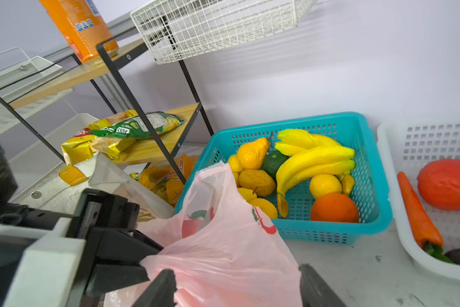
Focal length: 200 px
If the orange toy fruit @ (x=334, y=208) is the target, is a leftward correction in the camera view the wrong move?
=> yes
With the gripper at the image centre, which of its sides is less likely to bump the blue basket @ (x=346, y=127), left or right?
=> left
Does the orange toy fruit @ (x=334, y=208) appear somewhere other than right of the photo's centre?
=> no
